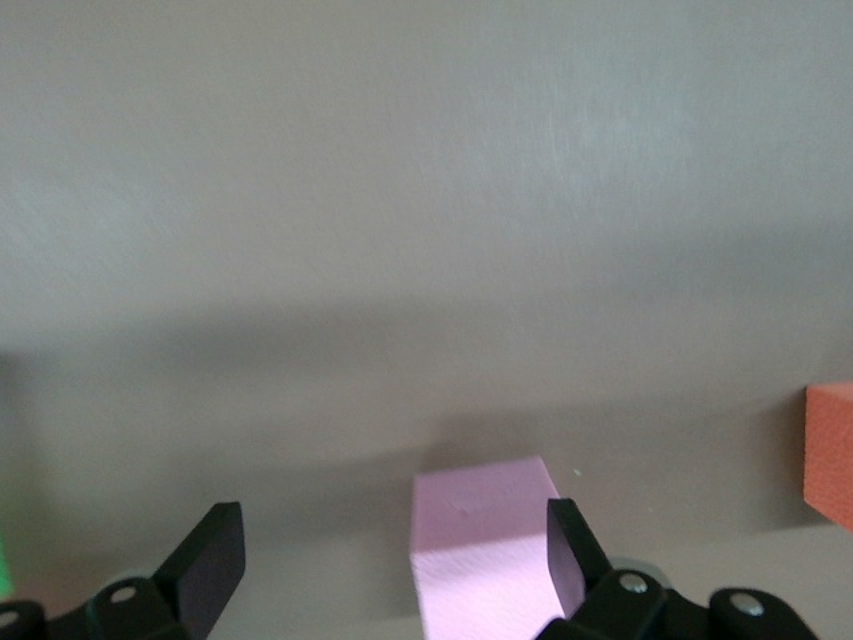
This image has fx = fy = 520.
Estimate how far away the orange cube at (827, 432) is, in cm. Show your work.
Actual size: about 6.0 cm
Endpoints: (827, 384), (827, 518)
Size in the image = 518 - 384 = 134 px
Distance = focal length * actual size / size in the image = 520 * 6.0 / 134 = 23.3 cm
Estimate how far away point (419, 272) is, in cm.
22.7
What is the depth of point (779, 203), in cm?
22.5
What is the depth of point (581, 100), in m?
0.217
